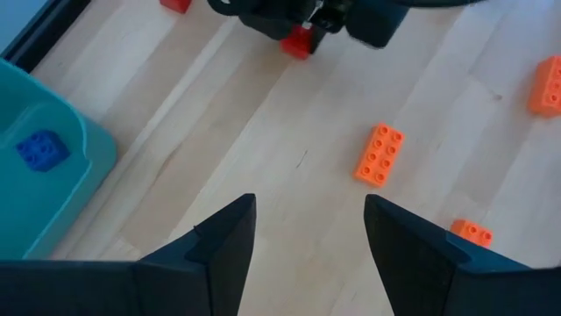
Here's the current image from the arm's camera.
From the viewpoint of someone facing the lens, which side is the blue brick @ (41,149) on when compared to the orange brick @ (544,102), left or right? right
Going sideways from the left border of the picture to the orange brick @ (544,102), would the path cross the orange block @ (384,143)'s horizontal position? yes
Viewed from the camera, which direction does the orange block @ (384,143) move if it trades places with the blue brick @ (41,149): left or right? left
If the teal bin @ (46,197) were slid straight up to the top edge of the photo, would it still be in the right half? no
